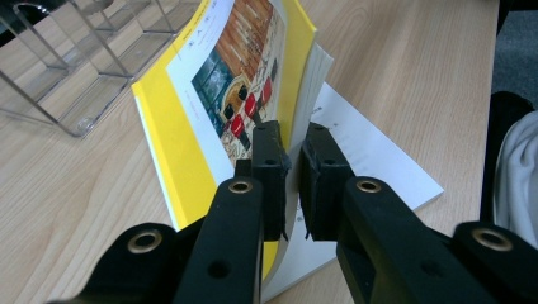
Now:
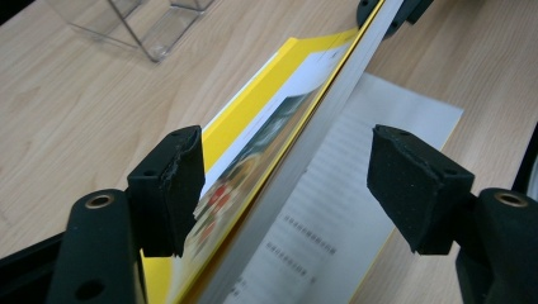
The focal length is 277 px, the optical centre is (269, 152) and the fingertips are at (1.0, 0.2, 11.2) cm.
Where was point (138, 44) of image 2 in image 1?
[56, 124]
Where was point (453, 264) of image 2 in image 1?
out of view
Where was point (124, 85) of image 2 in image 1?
[41, 167]
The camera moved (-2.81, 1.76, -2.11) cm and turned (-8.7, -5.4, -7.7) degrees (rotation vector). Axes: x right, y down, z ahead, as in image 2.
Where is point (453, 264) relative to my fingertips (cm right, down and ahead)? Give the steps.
Match in image 1: out of view, so can't triangulate
Depth by eye ≈ 15.0 cm
Right of the camera ≈ 10.1 cm
Down from the camera ≈ 6.2 cm
From the fingertips = (right, down, depth) - fingertips = (10.1, 6.2, 15.0) - (1.0, 0.2, 11.2) = (9.1, 6.0, 3.8) cm
If I closed now, would that point be between the fingertips? no
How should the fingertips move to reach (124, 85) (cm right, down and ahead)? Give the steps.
Match in image 1: (41, 167)
Lens distortion: small
Without the rotation = (41, 167) rotated by (8.7, 5.4, 7.7) degrees = (82, 98)
Disparity in x = 82 - 124 = -42 px
Pixels from centre = 82 - 269 = -187 px
Depth = (focal length * move right - pixels from centre * move ahead) / disparity = (277 * (-2.81) - (-187) * (-2.11)) / (-42) = (-778.37 - 394.57) / (-42) = -1172.94 / (-42) = 27.9 cm
Right of the camera = (x - centre x) * depth / focal length = (124 - 269) * 27.9 / 277 = -14.6 cm
Down from the camera = (y - centre y) * depth / focal length = (85 - 152) * 27.9 / 277 = -6.7 cm
From the fingertips = (right, down, depth) - fingertips = (-14.6, -6.7, 27.9) - (1.0, 0.2, 11.2) = (-15.6, -6.9, 16.7) cm
If I closed now, would that point be between the fingertips? no
